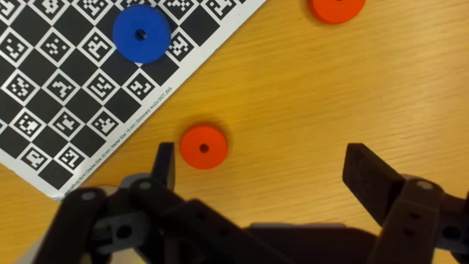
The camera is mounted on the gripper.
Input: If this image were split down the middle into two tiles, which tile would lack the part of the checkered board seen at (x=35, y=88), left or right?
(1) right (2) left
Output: (1)
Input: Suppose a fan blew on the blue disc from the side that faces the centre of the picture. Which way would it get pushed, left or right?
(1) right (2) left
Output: (2)
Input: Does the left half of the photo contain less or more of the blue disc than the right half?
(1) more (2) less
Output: (1)
